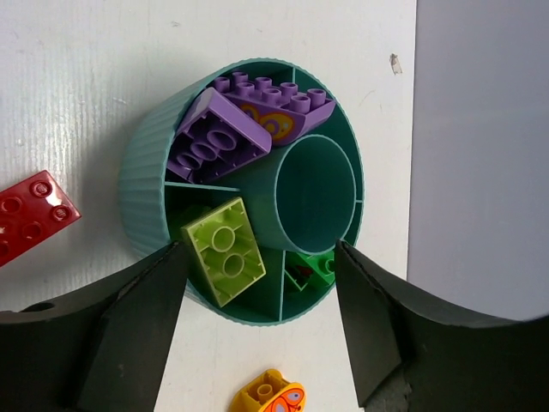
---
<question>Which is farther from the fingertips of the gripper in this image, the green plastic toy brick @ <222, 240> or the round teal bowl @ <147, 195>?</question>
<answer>the round teal bowl</answer>
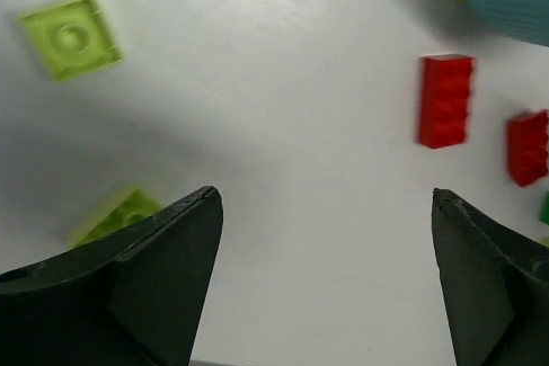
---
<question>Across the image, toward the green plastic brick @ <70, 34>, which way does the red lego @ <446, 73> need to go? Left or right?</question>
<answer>left</answer>
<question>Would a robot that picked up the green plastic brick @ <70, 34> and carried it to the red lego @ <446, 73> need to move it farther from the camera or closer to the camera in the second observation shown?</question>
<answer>farther</answer>
